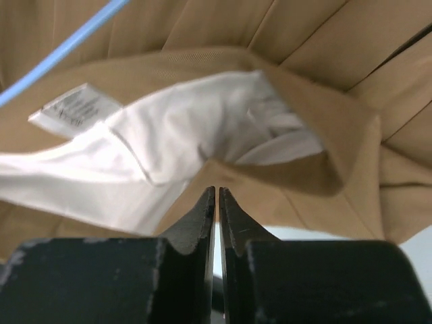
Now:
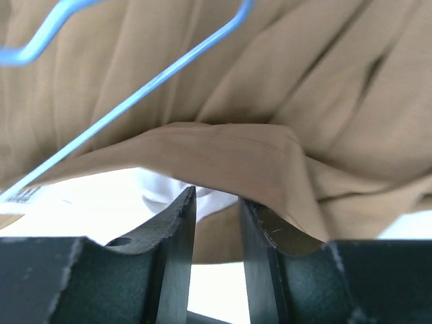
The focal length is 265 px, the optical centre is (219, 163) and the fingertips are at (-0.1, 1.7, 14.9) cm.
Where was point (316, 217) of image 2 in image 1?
[376, 204]
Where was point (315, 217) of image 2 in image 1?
[375, 204]
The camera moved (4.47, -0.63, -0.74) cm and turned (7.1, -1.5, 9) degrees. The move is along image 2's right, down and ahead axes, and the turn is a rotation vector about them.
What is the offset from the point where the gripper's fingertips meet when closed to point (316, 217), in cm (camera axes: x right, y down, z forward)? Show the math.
Same point in image 1: (376, 204)
Lens distortion: small
Without the rotation = (376, 204) rotated by (-7.1, 1.5, -9) degrees = (396, 212)
Shift in x = 396 - 316 = 80 px
Pixels from centre = 396 - 219 = 177 px
Depth = (focal length * move right - pixels from centre * move ahead) / shift = (265 * 4.47 - 177 * (-0.74)) / 80 = (1184.55 - (-130.98)) / 80 = 1315.53 / 80 = 16.4 cm
Right of the camera = (x - centre x) * depth / focal length = (316 - 219) * 16.4 / 265 = 6.0 cm
Down from the camera = (y - centre y) * depth / focal length = (217 - 163) * 16.4 / 265 = 3.3 cm
From the fingertips = (right, down, depth) - fingertips = (6.0, 3.3, 16.4) - (-0.1, 1.7, 14.9) = (6.1, 1.6, 1.5) cm
Would closing now pinch that exact spot? no
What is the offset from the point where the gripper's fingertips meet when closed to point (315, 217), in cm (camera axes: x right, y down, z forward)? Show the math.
Same point in image 1: (375, 204)
Lens distortion: small
Without the rotation = (375, 204) rotated by (-7.1, 1.5, -9) degrees = (395, 212)
Shift in x = 395 - 315 = 80 px
Pixels from centre = 395 - 219 = 176 px
Depth = (focal length * move right - pixels from centre * move ahead) / shift = (265 * 4.47 - 176 * (-0.74)) / 80 = (1184.55 - (-130.24)) / 80 = 1314.79 / 80 = 16.4 cm
Right of the camera = (x - centre x) * depth / focal length = (315 - 219) * 16.4 / 265 = 5.9 cm
Down from the camera = (y - centre y) * depth / focal length = (217 - 163) * 16.4 / 265 = 3.3 cm
From the fingertips = (right, down, depth) - fingertips = (5.9, 3.3, 16.4) - (-0.1, 1.7, 14.9) = (6.0, 1.6, 1.5) cm
Would closing now pinch that exact spot? no
